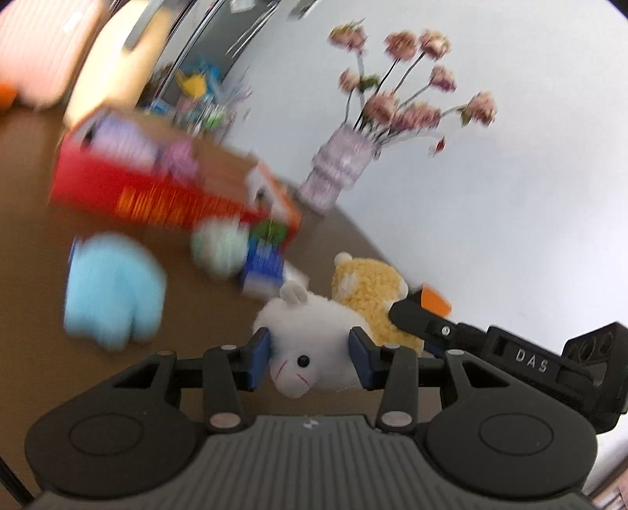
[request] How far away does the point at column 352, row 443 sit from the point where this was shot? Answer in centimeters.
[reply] 5.3cm.
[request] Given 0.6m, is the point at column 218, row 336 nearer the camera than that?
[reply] yes
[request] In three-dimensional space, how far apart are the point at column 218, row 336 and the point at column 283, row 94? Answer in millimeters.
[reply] Just about 1607mm.
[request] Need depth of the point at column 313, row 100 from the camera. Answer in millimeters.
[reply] Around 1261mm.
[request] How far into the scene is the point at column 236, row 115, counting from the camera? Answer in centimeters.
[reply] 189.6cm.
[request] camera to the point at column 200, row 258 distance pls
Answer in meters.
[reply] Its depth is about 0.301m.
